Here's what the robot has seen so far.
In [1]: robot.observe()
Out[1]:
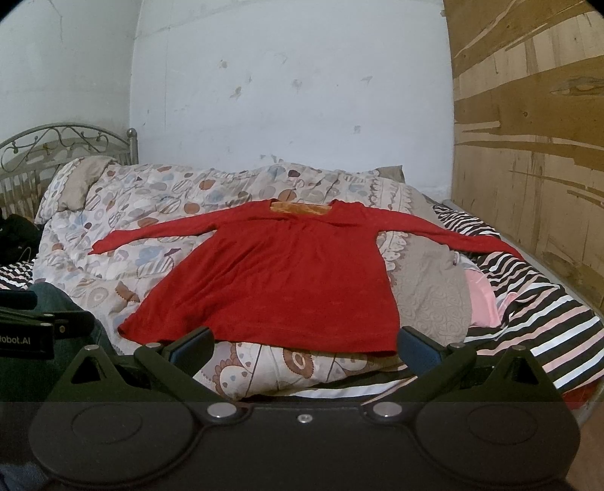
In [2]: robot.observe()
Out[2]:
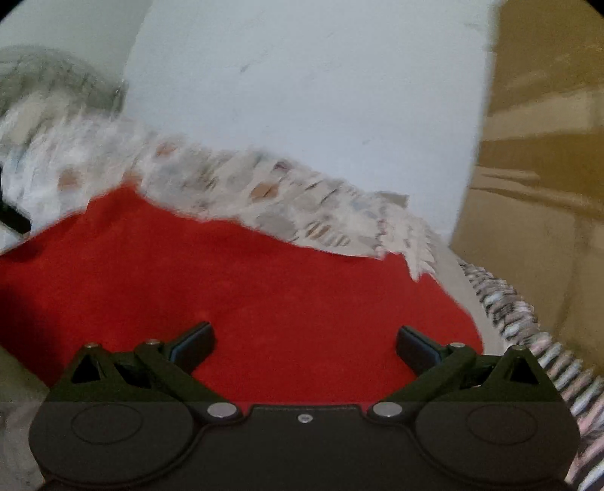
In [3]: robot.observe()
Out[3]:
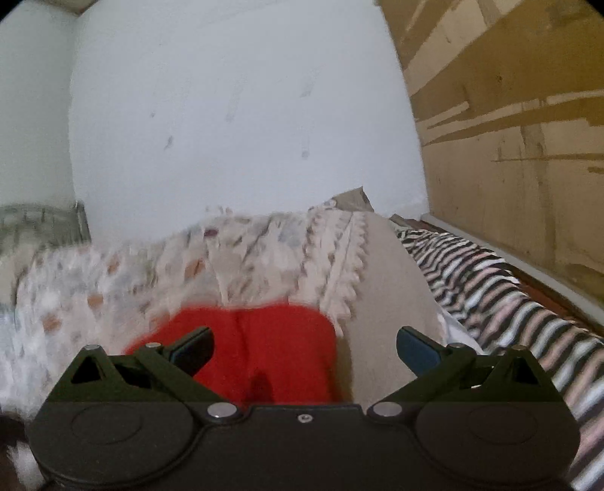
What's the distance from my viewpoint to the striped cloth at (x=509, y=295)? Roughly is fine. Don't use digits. One foot
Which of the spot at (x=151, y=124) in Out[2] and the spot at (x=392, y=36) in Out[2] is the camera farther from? The spot at (x=151, y=124) in Out[2]
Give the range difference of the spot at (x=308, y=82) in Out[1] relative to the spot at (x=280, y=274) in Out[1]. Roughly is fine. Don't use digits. Three feet
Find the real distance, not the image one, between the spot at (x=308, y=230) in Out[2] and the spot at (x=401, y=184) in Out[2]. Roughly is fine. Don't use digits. Four feet
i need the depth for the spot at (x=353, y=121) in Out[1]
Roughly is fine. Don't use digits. Five feet
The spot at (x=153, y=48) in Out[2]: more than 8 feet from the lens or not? No
